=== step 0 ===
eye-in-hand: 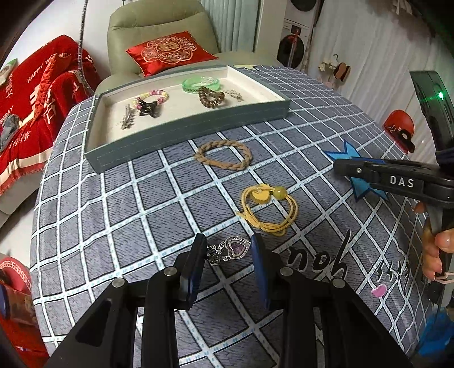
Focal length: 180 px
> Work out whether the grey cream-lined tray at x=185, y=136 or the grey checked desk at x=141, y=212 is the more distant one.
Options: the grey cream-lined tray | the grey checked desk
the grey cream-lined tray
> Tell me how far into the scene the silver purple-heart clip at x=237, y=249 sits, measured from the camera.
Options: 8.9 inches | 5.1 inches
5.1 inches
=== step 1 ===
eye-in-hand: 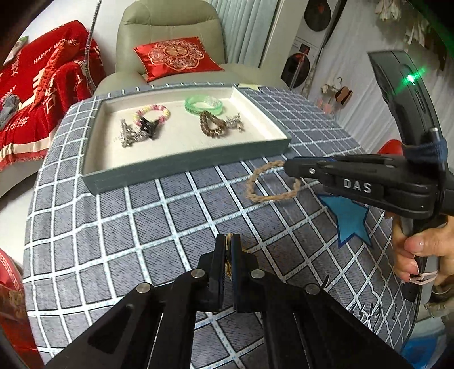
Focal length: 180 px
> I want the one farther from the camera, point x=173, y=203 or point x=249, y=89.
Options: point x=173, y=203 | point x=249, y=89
point x=249, y=89
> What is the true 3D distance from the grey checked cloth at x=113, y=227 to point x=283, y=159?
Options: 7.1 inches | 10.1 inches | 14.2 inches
10.1 inches
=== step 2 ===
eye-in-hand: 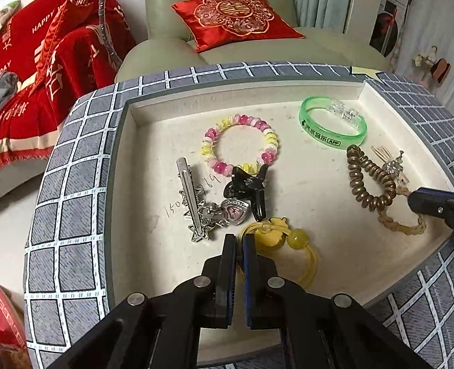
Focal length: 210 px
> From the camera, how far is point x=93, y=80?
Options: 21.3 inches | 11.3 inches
21.3 inches
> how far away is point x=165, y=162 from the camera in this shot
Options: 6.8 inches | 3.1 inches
6.8 inches
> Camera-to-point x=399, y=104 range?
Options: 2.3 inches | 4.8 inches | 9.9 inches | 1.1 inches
9.9 inches
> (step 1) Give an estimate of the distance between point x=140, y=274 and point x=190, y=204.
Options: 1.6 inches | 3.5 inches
3.5 inches
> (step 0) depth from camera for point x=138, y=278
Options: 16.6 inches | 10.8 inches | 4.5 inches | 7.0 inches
4.5 inches
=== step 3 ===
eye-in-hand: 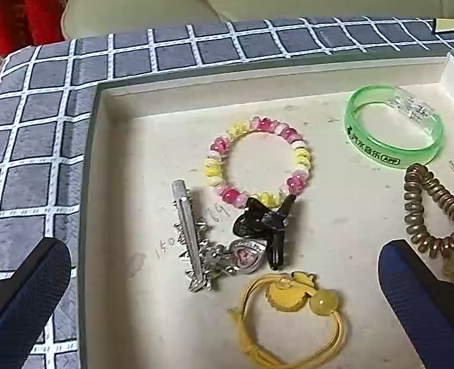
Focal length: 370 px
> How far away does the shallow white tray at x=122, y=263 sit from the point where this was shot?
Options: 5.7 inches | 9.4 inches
5.7 inches
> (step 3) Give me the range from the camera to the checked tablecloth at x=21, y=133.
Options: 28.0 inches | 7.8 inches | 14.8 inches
7.8 inches
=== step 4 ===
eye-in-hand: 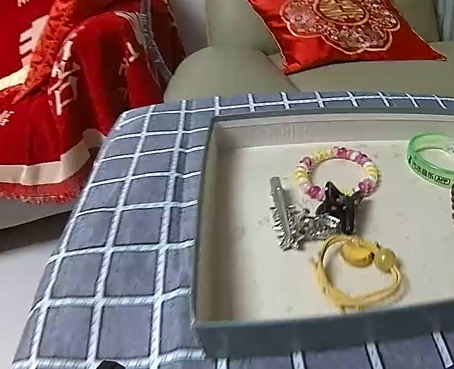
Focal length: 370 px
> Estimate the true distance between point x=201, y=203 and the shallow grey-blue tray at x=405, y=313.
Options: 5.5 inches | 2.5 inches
5.5 inches
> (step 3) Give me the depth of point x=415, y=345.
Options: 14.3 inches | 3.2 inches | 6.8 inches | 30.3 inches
3.2 inches
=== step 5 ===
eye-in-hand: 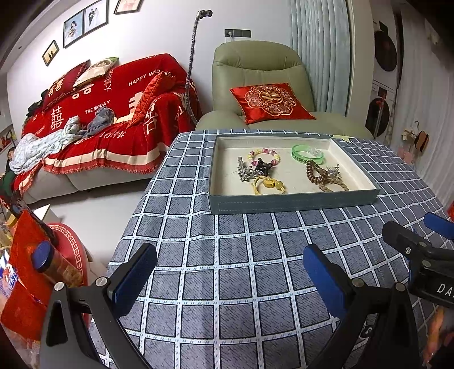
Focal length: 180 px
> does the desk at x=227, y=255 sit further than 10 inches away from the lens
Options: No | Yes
No
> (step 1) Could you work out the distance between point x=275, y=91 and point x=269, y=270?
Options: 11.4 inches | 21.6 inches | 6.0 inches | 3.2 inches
21.6 inches
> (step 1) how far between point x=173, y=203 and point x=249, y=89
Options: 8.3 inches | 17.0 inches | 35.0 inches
17.0 inches
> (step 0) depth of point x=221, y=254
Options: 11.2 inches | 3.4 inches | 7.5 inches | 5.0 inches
5.0 inches
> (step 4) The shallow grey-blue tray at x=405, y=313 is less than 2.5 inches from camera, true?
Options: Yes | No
No
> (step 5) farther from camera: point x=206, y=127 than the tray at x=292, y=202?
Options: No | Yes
Yes
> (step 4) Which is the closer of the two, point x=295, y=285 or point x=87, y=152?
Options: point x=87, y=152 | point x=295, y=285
point x=295, y=285
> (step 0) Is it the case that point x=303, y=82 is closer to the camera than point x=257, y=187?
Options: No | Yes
No
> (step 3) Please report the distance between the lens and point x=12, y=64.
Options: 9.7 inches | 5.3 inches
9.7 inches
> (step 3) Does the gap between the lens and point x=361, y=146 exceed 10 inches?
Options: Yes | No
No
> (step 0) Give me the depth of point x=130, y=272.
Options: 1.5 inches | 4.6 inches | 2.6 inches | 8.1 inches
4.6 inches
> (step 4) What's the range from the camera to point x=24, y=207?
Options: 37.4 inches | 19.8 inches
37.4 inches
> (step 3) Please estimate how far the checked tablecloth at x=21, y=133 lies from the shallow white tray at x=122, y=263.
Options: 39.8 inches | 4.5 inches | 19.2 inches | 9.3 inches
4.5 inches
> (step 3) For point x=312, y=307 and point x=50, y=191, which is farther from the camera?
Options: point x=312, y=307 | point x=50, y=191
point x=50, y=191
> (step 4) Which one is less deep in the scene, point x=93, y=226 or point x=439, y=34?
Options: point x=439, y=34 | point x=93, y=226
point x=93, y=226
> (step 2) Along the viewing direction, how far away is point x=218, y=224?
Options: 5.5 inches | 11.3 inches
5.5 inches
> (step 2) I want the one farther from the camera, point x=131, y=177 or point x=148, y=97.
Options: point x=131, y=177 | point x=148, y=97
point x=148, y=97
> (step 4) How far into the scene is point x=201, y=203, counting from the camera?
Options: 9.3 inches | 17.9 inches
9.3 inches
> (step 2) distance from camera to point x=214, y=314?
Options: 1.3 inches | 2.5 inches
2.5 inches
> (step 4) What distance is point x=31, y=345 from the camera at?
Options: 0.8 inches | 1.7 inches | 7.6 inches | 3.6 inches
7.6 inches
